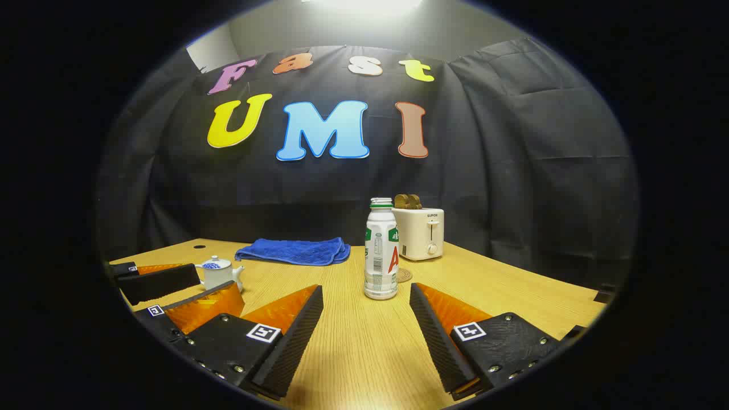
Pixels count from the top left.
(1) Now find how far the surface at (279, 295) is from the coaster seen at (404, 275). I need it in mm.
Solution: 276 millimeters
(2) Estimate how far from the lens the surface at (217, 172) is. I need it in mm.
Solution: 565 millimeters
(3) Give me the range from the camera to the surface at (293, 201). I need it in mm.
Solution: 630 millimeters
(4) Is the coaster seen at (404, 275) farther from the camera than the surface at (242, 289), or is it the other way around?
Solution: The coaster seen at (404, 275)
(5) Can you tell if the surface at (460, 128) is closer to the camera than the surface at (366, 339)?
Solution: No
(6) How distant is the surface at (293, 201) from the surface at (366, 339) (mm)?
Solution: 570 millimeters
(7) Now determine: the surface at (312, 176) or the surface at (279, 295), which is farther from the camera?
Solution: The surface at (312, 176)
